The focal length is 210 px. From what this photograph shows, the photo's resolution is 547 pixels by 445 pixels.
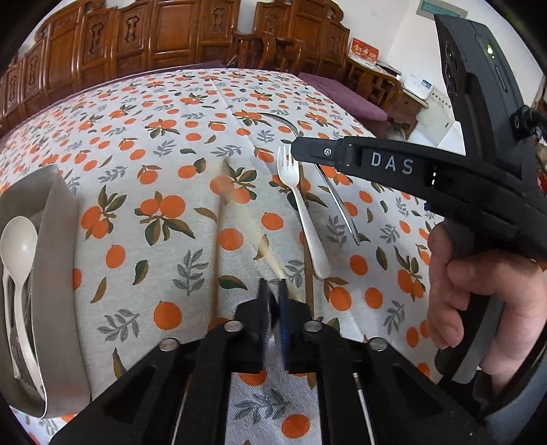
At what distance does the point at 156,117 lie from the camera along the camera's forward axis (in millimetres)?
254

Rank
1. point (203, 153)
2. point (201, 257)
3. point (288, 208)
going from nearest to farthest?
point (201, 257) < point (288, 208) < point (203, 153)

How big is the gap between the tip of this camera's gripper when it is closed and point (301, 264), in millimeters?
50

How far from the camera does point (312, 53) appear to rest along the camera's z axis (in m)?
0.993

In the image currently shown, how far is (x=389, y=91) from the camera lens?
89.1 cm

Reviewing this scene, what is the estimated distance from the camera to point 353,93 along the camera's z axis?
96.2 cm

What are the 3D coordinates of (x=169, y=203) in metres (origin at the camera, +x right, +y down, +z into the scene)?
(-0.096, -0.027, 0.176)

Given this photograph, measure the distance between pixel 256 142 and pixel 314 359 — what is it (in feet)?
0.840

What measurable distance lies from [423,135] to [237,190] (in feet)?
5.819

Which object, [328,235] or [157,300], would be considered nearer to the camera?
[157,300]

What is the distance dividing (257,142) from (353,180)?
138mm

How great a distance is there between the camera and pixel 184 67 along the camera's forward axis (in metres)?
0.757

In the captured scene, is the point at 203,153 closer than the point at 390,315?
No

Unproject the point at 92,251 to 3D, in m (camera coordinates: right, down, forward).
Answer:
(-0.155, 0.016, 0.131)

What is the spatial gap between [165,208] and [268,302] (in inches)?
5.18

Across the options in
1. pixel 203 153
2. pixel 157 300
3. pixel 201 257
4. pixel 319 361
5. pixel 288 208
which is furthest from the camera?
pixel 203 153

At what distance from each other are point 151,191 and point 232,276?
0.117m

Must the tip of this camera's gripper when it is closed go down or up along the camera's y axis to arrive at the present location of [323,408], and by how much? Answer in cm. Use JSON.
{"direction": "down", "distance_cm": 1.6}

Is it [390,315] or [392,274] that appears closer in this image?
[390,315]

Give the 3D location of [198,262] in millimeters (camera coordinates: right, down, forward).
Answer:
(-57, 23, 153)

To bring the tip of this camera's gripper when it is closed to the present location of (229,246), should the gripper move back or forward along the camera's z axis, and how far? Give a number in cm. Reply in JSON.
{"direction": "forward", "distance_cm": 3.7}

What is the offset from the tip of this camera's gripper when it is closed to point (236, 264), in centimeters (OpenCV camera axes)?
(-2.8, -1.0, 2.9)

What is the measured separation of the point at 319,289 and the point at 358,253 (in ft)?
0.201

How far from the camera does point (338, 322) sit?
15.1cm

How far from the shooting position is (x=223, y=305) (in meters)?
0.140

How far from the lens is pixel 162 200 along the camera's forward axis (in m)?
0.176

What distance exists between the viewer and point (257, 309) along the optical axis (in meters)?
0.093
